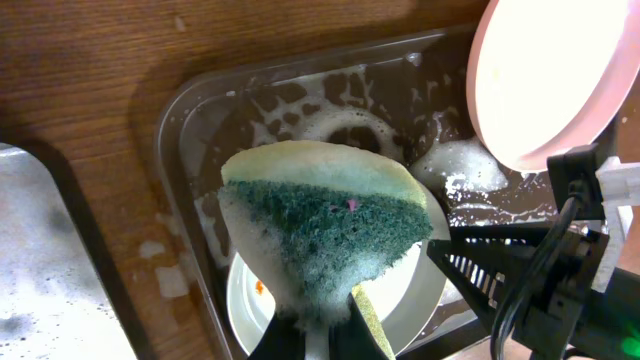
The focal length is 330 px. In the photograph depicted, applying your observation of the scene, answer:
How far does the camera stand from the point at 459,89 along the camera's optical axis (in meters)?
0.271

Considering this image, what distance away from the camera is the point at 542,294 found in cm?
19.6

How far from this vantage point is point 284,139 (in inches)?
9.16

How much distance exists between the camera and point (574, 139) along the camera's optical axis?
0.310 m

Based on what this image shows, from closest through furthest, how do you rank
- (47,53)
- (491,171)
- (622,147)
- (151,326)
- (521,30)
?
(47,53) → (151,326) → (521,30) → (491,171) → (622,147)

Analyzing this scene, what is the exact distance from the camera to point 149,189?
0.701ft

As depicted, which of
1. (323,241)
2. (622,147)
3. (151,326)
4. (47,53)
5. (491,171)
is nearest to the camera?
(323,241)

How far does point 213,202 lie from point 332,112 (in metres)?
0.107

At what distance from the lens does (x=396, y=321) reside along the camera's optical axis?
0.984 ft

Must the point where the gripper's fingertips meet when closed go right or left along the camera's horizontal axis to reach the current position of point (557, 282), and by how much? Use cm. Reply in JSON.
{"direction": "right", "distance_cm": 14.2}

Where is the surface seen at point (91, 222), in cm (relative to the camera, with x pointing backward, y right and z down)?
(-20.6, -14.7, 2.7)

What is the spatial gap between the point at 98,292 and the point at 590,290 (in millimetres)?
305

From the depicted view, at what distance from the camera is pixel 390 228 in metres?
0.081

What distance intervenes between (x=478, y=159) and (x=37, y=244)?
1.104 feet

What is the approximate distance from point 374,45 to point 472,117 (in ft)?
0.325

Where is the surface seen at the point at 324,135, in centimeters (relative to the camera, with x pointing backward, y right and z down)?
(-24.2, 0.3, -3.4)

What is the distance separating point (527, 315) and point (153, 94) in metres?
0.271

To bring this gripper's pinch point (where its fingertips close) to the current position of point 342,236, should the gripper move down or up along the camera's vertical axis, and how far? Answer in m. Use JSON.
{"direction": "up", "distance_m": 0.020}

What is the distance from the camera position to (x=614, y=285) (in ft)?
0.615

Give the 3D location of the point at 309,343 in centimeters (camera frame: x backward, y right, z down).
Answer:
(-6.1, -0.2, 3.1)

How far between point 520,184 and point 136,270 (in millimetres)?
344

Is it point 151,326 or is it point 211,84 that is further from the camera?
point 151,326

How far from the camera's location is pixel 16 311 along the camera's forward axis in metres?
0.201

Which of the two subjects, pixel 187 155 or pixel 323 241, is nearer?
pixel 323 241

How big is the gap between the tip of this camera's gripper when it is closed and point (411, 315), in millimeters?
239

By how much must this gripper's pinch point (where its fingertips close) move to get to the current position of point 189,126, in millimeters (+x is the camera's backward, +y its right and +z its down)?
(-115, -84, -69)
